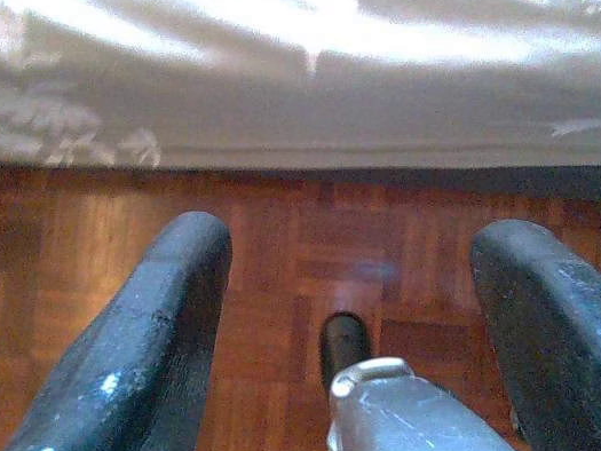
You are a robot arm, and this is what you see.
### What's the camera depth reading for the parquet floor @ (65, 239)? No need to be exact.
685mm

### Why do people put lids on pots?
A lid keeps heat in, so food cooks faster and less water boils away.

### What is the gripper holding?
Nothing, its jaws look empty

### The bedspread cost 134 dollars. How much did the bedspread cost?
The bedspread cost 134 dollars.

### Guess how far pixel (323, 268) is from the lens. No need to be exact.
666mm

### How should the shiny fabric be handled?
Grip it gently and avoid dragging it so it doesn't snag or tear.

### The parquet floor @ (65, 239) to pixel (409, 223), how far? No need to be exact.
507mm

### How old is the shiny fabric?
I can't tell the fabric's age from a photo.

